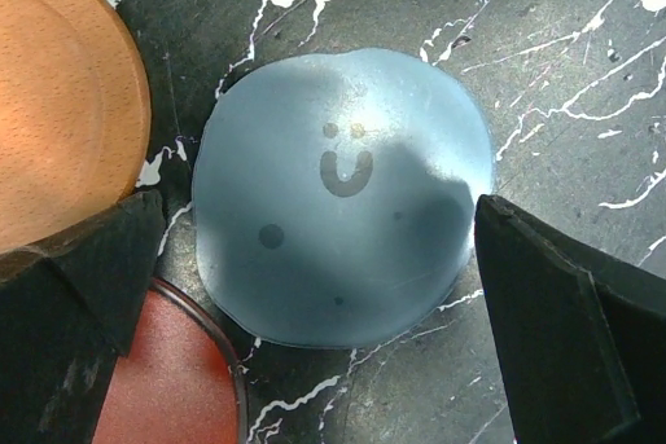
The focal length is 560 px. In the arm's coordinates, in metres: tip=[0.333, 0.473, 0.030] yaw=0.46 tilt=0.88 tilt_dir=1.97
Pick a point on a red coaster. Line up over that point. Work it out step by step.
Red coaster: pixel (175, 399)
Where the gripper would land: (312, 203)
Error right in the image: about -0.039 m
Error up in the image: about -0.053 m
Image right, in the arm's axes = (cos(yaw), sin(yaw)) = (cos(0.46), sin(0.46)) = (0.896, 0.444)
Image up, in the arm's axes = (-sin(yaw), cos(yaw)) = (-0.444, 0.896)
Move = error right * image right + error up * image up = -0.039 * (0.896, 0.444) + (-0.053) * (-0.444, 0.896) = (-0.011, -0.065) m
Target = tip + move = (0.333, 0.473) + (-0.011, -0.065) = (0.322, 0.408) m
Length of the move = sqrt((-0.011)^2 + (-0.065)^2) = 0.066 m
Lined up before moving (within 0.02 m)? 0.066 >= 0.02, so no
